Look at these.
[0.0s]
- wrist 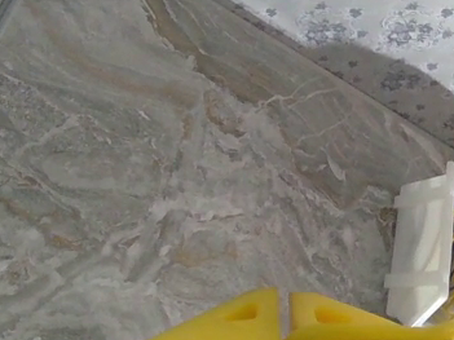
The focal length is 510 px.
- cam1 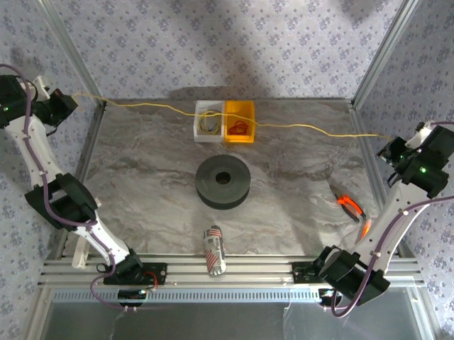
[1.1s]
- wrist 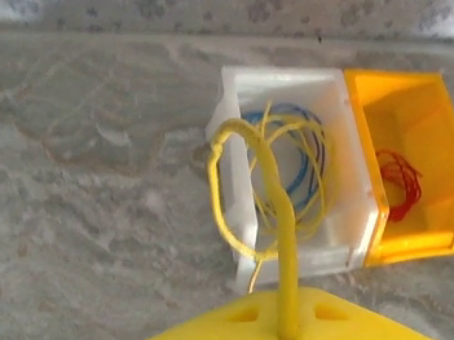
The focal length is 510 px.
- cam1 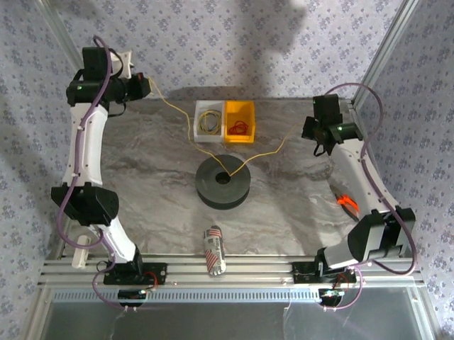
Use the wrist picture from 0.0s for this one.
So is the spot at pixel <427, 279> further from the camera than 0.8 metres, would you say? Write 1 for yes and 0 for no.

0

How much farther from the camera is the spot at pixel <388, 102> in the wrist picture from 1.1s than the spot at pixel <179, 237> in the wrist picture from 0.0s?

0.11 metres

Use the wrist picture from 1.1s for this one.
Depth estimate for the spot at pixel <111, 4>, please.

about 0.48 metres

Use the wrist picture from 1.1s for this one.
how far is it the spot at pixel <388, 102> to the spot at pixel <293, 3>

about 0.15 metres

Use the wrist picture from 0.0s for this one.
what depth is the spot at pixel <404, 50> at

about 0.52 metres

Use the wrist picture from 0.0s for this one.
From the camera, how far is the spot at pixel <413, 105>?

about 0.61 metres

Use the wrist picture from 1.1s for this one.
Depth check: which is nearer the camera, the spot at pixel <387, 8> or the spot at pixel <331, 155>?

the spot at pixel <331, 155>

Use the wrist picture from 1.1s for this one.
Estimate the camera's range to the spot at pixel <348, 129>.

about 0.45 metres

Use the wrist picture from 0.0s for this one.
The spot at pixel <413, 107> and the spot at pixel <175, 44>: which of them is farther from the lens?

the spot at pixel <413, 107>

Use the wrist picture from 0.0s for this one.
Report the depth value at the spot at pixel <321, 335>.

about 0.07 metres

